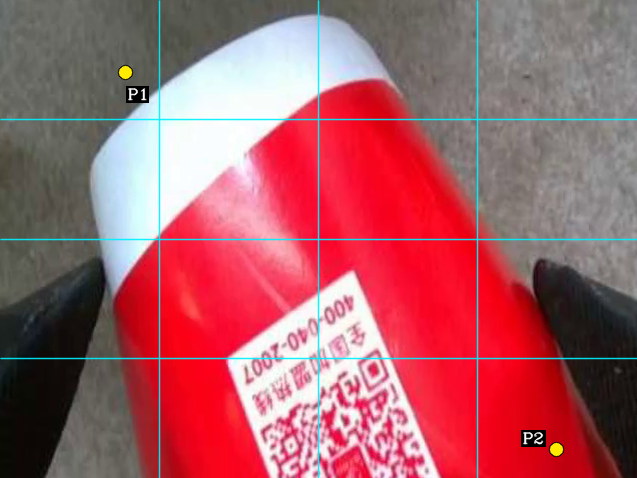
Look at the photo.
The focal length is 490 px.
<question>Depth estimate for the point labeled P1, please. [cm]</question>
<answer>Approx. 21.7 centimeters</answer>
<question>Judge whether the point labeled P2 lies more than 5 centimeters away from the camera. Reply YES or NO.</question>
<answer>YES</answer>
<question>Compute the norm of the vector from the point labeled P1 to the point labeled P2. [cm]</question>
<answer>Approx. 20.0 centimeters</answer>
